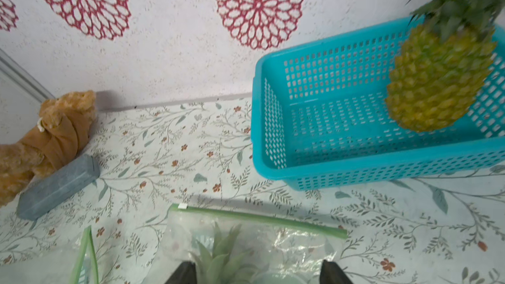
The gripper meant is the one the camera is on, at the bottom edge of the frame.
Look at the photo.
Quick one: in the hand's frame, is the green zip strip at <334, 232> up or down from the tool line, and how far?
13.2 cm down

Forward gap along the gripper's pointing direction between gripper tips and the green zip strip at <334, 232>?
15.2 cm

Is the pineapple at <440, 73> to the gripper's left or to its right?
right

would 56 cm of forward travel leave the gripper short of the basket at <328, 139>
no

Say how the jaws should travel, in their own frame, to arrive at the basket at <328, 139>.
12.4 cm right; 7.7 cm down; 30.8 cm forward

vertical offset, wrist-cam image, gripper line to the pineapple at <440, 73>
4.4 cm up

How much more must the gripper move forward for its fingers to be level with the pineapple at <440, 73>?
22.8 cm

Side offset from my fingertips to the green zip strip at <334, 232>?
9.8 cm right

